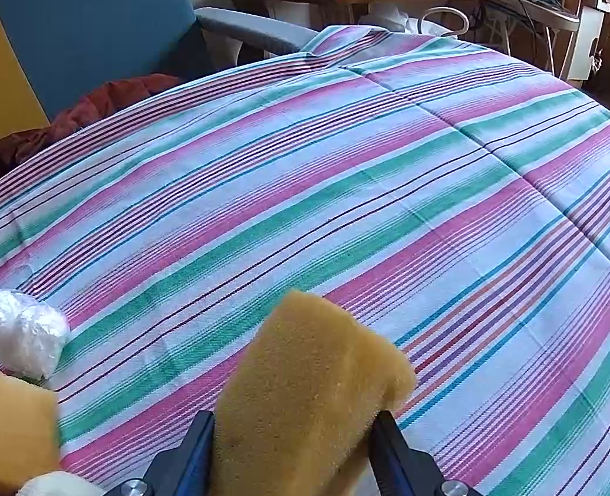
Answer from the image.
How far from the camera would you say the spot at pixel x=443, y=295 is (cm)? A rough figure will do.
=> 17
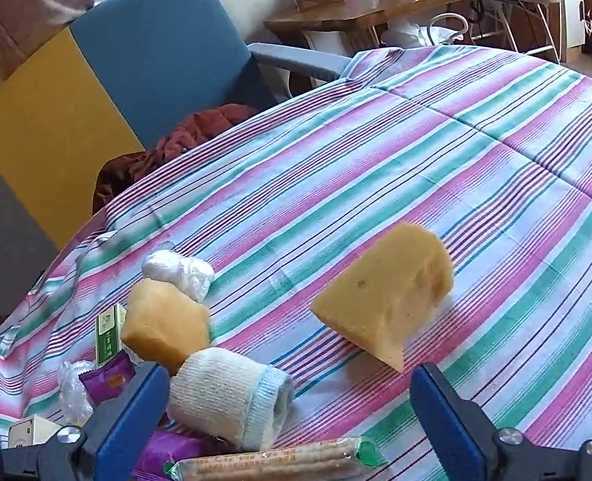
How far from the camera would you say the spot at pixel x=277, y=131 is (cm)? A rough figure will do.
=> 43
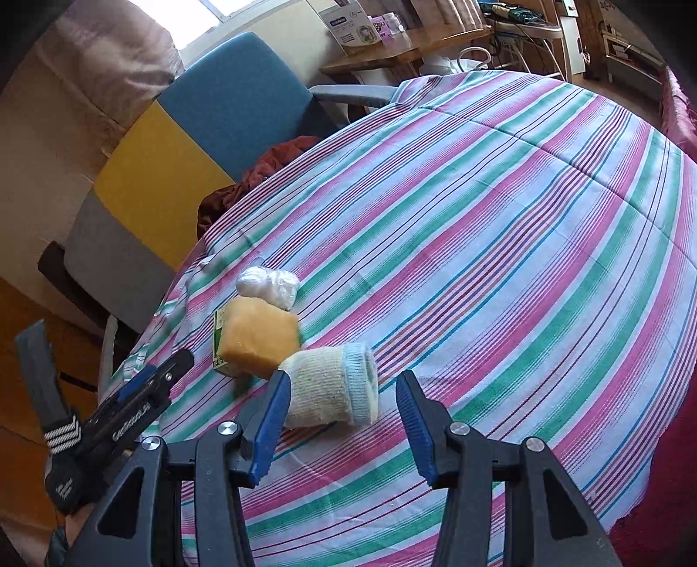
How far from the camera would you say the spot at pixel x=260, y=261 is (cm)? A rough figure will do.
=> 32
